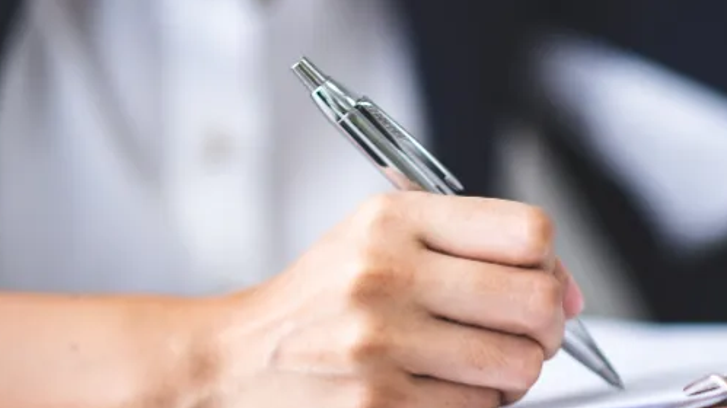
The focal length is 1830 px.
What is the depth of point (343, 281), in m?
0.55
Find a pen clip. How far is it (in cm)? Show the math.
Position in the image: (410, 147)
Opposite edges: (357, 99), (459, 193)
Apparent size = √((459 - 357)² + (193 - 99)²) = 139 px
True size ≈ 4.3 cm
Depth = focal length · true size / apparent size = 1830 · 4.3 / 139 = 56.6 cm
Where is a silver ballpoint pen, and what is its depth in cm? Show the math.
Position in the image: (418, 177)
Opposite edges: (299, 60), (622, 383)
Apparent size = √((622 - 299)² + (383 - 60)²) = 457 px
True size ≈ 14.2 cm
Depth = focal length · true size / apparent size = 1830 · 14.2 / 457 = 56.9 cm
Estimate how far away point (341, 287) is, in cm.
55.0
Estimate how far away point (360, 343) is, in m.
0.54
